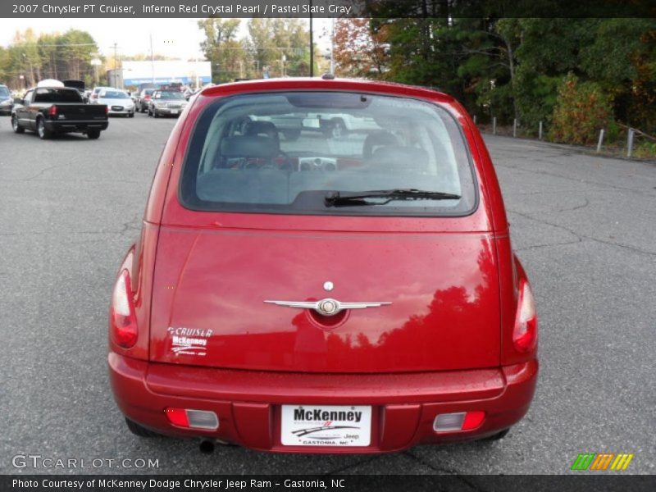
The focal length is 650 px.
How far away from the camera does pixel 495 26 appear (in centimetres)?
2950

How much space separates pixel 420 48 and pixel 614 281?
31838 millimetres

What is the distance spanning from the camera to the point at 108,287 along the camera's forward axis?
213 inches

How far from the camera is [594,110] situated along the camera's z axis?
22328 millimetres

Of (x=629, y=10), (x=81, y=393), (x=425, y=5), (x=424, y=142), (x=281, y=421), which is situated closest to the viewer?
(x=281, y=421)

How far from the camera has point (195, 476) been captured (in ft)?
9.26

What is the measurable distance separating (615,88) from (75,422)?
2362 cm

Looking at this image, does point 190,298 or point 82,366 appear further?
point 82,366

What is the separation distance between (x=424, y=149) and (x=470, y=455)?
1435mm

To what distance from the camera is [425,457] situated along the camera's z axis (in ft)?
9.86

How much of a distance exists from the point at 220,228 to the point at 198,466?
44.9 inches

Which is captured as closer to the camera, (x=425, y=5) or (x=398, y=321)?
(x=398, y=321)

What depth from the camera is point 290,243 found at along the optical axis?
246 centimetres

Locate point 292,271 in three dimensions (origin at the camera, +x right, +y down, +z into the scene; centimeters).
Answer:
(-13, 9, 240)

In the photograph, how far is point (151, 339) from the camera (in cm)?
243

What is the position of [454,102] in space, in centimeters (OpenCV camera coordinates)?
(58, -66, 297)

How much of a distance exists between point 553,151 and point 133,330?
1984cm

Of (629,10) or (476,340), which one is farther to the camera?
(629,10)

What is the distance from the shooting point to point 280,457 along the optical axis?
9.80 ft

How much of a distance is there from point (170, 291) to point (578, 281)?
4389 mm

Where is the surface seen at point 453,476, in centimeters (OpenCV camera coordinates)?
(55, 102, 285)

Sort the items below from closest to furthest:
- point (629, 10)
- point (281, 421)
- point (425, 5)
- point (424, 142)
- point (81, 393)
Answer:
point (281, 421)
point (424, 142)
point (81, 393)
point (629, 10)
point (425, 5)

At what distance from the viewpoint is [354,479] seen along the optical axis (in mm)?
2826
